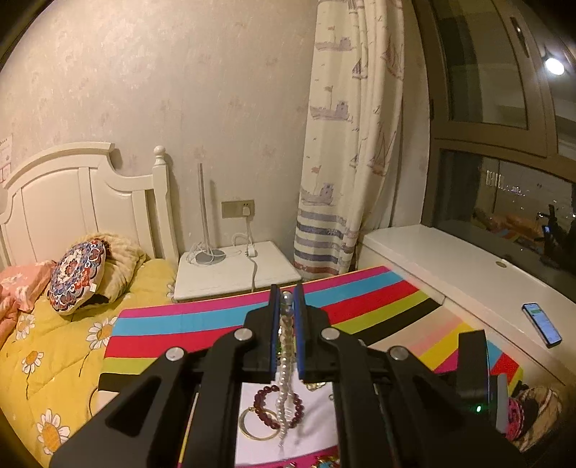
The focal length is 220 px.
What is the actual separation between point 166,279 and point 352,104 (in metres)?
1.082

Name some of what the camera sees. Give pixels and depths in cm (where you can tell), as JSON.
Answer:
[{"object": "white pearl necklace", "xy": [285, 382]}, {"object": "white tray", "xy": [316, 436]}, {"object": "nightstand", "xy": [234, 270], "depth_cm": 94.6}, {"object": "phone", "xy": [541, 322]}]

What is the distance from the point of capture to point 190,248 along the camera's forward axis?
3.681ft

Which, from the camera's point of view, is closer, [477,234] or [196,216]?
[477,234]

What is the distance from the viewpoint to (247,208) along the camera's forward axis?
45.79 inches

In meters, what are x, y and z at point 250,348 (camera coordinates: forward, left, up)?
(0.074, 0.013, -0.041)

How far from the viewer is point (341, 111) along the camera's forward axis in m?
0.823

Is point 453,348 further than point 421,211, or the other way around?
point 421,211

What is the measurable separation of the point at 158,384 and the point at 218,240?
1160mm

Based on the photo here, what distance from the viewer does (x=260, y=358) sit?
0.070 meters

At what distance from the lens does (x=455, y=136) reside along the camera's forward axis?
0.669 meters

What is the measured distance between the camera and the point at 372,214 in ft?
2.624

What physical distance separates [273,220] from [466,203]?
3.294 ft

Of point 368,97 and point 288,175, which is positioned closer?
point 368,97

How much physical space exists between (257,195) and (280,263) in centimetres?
39.1

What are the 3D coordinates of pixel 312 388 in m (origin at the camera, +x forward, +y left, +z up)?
(0.300, -0.041, -0.247)

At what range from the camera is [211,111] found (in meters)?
0.922

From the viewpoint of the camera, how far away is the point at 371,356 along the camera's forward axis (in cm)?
6.9
